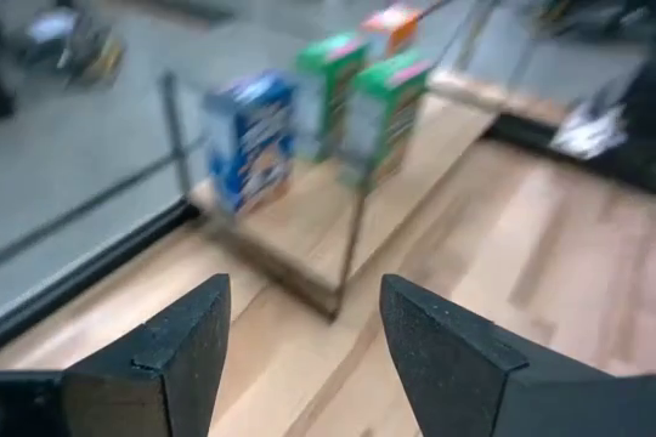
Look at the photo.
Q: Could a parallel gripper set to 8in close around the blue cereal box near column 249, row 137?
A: yes
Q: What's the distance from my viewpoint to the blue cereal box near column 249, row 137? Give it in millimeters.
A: The blue cereal box near column 249, row 137 sits about 336mm away.
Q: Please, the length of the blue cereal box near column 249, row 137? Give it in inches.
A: That's around 4.7in.
